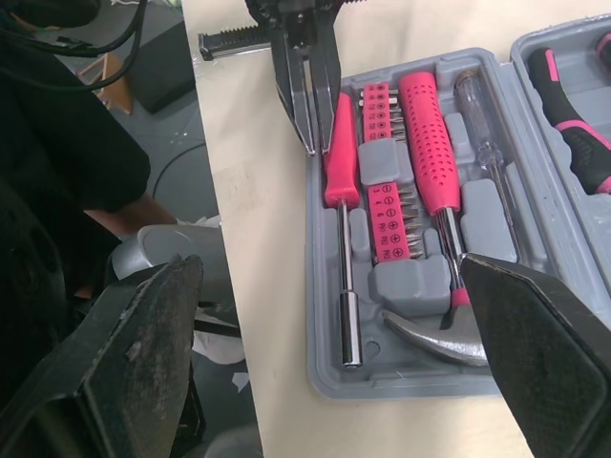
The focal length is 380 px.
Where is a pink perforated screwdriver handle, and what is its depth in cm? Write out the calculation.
Position in the image: (433, 162)
Edges: (411, 148), (449, 138)
Size in pixels = √((449 - 411)² + (148 - 138)²) = 39 px
Real size ≈ 2.1 cm
Depth = focal length × real size / size in pixels = 380 × 2.1 / 39 = 20.5 cm
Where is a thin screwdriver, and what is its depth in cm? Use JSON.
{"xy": [470, 94], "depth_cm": 22.1}
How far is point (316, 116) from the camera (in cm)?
22.0
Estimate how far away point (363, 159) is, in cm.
21.4
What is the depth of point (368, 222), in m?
0.205
